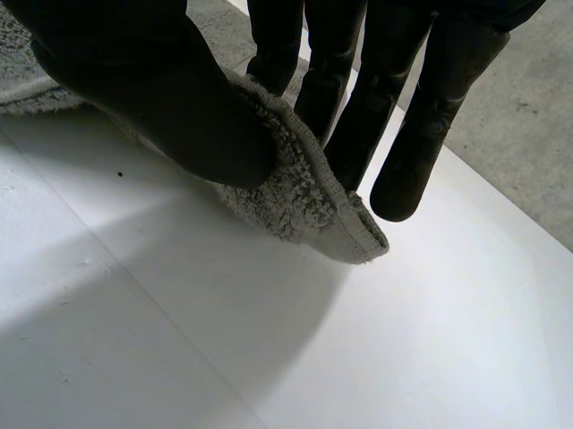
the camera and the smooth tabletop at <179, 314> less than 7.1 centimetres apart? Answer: no
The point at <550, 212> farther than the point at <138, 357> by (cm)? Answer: 41.0
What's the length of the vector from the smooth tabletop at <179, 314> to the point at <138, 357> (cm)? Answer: 2.0
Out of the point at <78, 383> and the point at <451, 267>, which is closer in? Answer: point at <78, 383>
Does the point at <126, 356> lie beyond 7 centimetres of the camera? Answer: yes
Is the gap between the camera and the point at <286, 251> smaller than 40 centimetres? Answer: yes
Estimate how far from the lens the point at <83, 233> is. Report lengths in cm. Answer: 12.7
